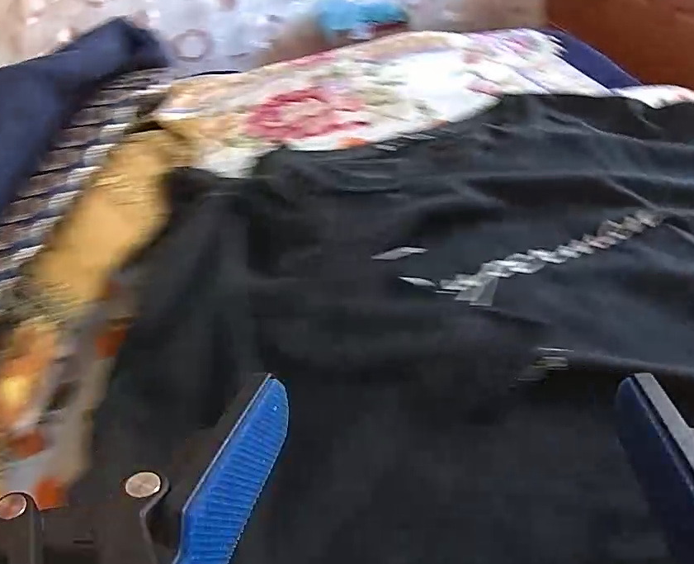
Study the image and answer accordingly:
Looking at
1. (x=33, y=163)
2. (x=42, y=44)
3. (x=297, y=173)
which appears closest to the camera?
(x=33, y=163)

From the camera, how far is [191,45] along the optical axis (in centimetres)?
181.7

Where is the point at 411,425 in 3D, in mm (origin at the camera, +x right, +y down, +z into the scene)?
(26, 62, 214)

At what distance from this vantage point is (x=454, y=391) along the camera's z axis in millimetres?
217

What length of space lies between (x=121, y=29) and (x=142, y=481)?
1.064ft

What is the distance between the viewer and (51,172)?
9.76 inches

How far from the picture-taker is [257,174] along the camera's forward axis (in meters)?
0.355

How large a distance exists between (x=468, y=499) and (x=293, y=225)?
0.181 m

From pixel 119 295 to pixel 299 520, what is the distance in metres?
0.159

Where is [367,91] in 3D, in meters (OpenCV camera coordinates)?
(0.036, -0.427, 1.099)

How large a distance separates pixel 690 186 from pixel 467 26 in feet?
6.482

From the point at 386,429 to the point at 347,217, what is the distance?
0.482ft

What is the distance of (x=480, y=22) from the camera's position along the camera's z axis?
1.970 meters

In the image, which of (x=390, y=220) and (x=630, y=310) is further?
(x=390, y=220)

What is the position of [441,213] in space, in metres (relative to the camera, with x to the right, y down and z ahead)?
(0.058, -0.042, 0.307)

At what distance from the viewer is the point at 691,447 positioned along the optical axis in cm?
7.1

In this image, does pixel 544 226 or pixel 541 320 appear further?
pixel 544 226

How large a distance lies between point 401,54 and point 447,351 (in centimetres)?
121.8

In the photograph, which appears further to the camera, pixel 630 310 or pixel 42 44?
pixel 42 44

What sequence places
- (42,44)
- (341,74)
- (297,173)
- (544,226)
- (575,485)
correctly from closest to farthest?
(575,485) → (544,226) → (297,173) → (341,74) → (42,44)

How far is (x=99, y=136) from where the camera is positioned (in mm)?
276

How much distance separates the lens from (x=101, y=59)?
11.08 inches

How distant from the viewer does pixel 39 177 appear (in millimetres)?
243
